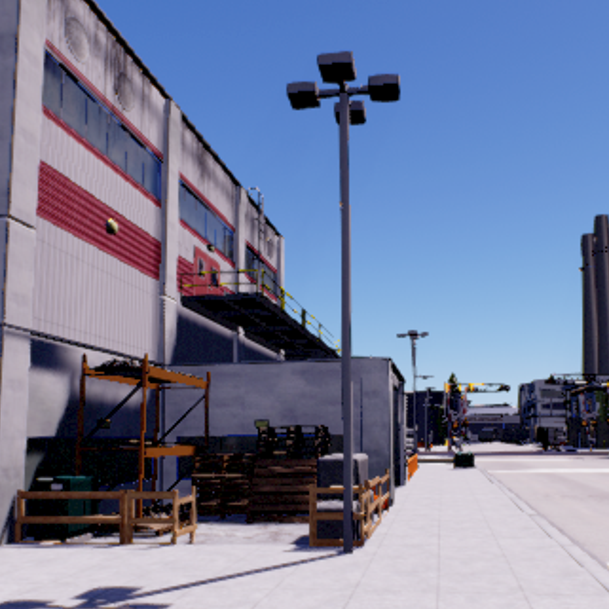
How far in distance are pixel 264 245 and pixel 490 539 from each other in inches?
1019

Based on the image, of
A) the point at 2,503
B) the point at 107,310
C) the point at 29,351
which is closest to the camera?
the point at 2,503

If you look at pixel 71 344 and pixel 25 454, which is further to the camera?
pixel 71 344

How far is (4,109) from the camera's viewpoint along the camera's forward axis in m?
15.5

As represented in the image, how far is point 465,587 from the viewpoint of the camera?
8.67 meters

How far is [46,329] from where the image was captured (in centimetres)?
1615

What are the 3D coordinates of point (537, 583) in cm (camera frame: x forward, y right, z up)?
(874, 365, -436)

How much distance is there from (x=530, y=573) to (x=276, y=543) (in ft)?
20.6

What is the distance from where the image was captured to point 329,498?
1373 cm

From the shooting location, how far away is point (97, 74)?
1966 cm

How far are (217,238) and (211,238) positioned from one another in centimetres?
74

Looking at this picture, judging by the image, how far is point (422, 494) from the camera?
23.0 meters

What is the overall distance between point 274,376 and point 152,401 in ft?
14.1

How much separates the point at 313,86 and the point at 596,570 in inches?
434

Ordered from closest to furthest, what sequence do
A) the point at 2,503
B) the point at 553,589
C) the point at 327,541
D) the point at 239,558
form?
the point at 553,589 < the point at 239,558 < the point at 327,541 < the point at 2,503

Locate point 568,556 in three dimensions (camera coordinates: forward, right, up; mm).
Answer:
(10601, 5000, -4790)

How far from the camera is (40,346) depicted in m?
15.9

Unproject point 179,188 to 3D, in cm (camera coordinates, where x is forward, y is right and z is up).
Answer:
(2524, -480, 438)

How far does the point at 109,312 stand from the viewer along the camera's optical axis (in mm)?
19125

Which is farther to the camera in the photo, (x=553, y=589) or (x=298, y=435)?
(x=298, y=435)

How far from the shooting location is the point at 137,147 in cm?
2207

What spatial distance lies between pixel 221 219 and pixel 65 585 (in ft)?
70.0

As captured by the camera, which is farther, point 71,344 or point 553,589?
point 71,344
